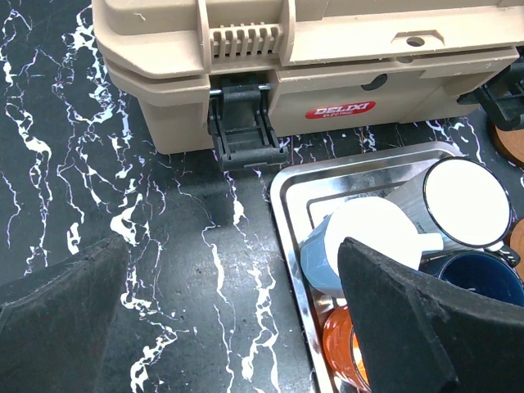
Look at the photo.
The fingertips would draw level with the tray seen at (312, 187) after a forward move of 7.7 inches.
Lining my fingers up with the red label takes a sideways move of 3.7 inches right.
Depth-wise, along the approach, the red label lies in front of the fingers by 9.0 inches.
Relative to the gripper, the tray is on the right.
